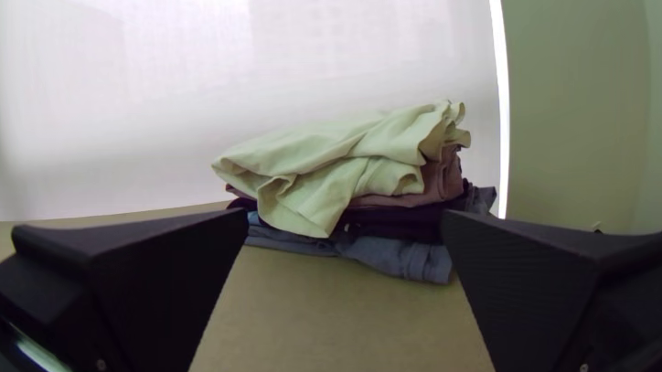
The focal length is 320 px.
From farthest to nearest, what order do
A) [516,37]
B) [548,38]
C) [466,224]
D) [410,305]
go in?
[516,37] → [548,38] → [410,305] → [466,224]

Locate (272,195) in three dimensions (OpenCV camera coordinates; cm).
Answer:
(-6.9, 1.2, 37.0)

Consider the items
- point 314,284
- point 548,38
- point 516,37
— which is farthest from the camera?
point 516,37

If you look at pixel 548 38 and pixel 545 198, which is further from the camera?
pixel 545 198

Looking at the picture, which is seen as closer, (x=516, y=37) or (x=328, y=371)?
(x=328, y=371)

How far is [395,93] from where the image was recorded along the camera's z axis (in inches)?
24.08

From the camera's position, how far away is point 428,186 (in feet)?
0.945

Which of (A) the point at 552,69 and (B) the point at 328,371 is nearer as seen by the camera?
(B) the point at 328,371

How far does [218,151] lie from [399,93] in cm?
38.1

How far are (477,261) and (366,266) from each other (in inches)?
10.14

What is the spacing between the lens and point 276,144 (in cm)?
37.2

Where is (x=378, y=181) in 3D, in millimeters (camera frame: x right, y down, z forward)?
(46, -4, 308)

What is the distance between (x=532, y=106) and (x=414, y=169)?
1.623 ft

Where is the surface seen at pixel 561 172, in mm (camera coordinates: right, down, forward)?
(485, -10, 534)

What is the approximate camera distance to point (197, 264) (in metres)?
0.078

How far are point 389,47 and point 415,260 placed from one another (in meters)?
0.455

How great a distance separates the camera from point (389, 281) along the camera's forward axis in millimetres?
300

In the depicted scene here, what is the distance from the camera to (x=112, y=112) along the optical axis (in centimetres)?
52.5

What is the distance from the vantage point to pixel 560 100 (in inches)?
19.34

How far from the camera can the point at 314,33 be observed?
547 millimetres

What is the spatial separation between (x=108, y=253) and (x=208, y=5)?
59.9 centimetres

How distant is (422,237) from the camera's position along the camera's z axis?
0.308m

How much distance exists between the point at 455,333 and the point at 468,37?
623 mm
